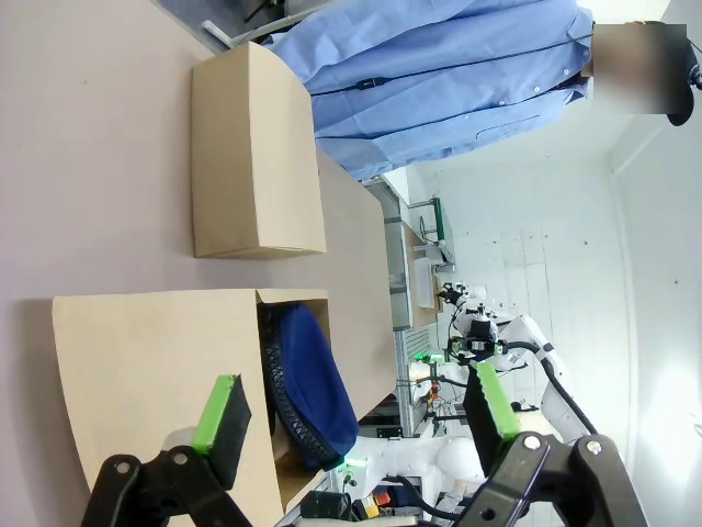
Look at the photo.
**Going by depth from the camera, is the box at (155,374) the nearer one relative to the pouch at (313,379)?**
yes

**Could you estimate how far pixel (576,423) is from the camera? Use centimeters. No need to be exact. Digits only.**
83

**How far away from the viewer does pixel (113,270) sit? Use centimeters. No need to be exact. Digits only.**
31

